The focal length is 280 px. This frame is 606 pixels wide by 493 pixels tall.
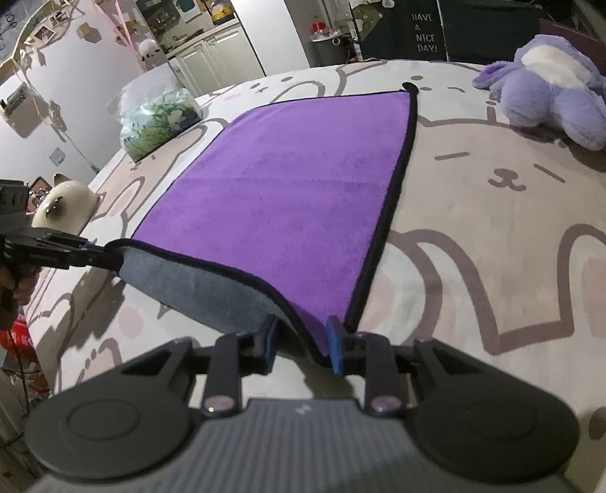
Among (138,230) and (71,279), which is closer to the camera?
(138,230)

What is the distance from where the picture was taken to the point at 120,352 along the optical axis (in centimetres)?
21.6

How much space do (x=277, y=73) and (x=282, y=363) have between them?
2368 millimetres

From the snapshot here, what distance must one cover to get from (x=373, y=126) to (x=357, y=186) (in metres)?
0.099

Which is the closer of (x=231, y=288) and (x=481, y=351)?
(x=481, y=351)

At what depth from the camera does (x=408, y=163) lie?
232 millimetres

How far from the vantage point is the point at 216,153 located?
1.170 ft

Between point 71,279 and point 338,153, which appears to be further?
point 71,279

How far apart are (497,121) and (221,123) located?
1.391ft

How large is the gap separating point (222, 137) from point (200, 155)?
1.69 inches

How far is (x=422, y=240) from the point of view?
0.184 m

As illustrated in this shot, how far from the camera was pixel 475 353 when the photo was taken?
0.427ft

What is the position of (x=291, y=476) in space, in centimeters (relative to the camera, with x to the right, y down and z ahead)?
(-0.2, 3.7, 3.7)

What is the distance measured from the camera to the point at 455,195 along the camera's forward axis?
195 millimetres

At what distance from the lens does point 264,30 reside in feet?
5.253

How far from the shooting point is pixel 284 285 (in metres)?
0.199

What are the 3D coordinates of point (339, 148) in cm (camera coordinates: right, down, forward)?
(3.8, -11.1, 27.0)
